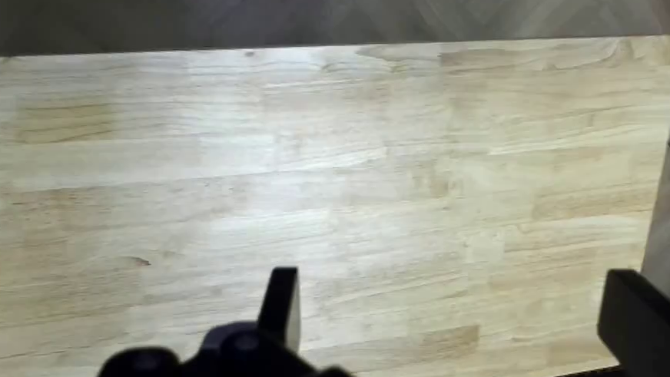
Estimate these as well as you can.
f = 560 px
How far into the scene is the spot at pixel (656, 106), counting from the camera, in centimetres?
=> 74.9
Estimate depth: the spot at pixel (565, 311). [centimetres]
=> 83.2
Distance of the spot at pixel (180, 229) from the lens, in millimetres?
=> 657
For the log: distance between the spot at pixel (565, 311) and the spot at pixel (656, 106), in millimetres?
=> 317
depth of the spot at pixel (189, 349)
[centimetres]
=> 71.1
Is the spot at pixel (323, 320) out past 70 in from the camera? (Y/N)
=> N
